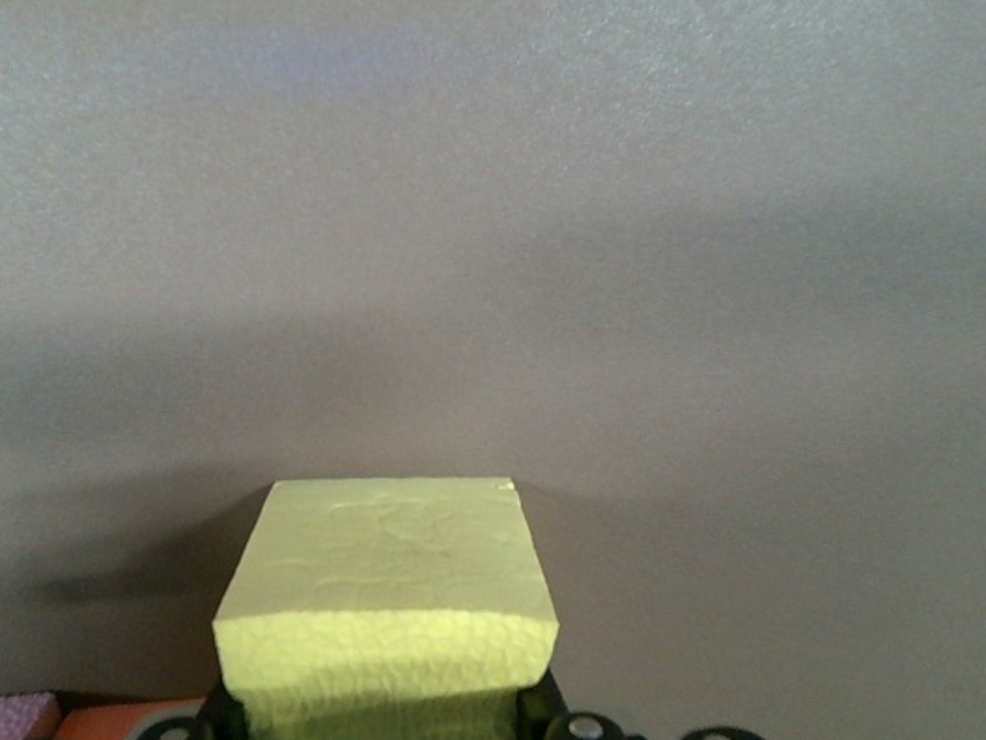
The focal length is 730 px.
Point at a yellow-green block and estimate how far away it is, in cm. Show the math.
Position in the image: (383, 621)
Edges: (221, 659), (548, 659)
Apparent span = 548 - 221 = 327 px
Physical span ~ 5.5 cm
Depth = focal length * physical span / apparent span = 730 * 5.5 / 327 = 12.3 cm
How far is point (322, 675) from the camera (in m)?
0.12
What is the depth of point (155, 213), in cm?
15.8
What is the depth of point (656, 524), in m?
0.19
